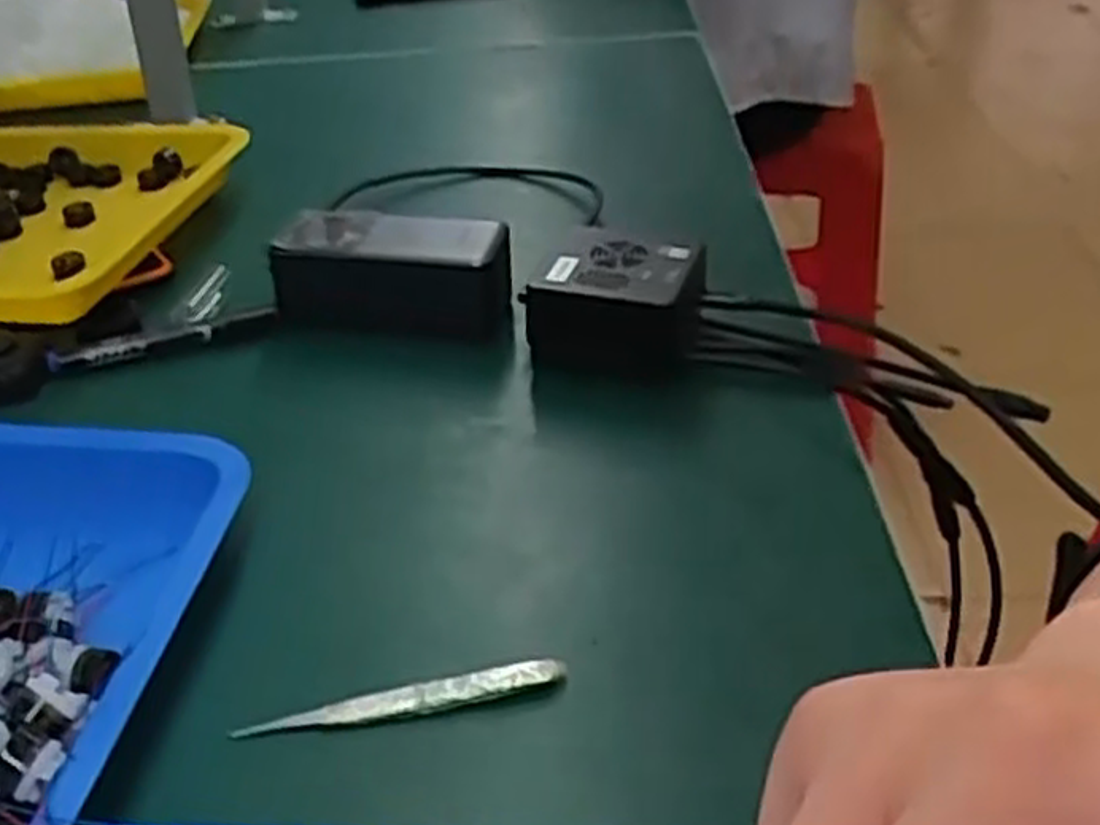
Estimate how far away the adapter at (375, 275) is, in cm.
64.4
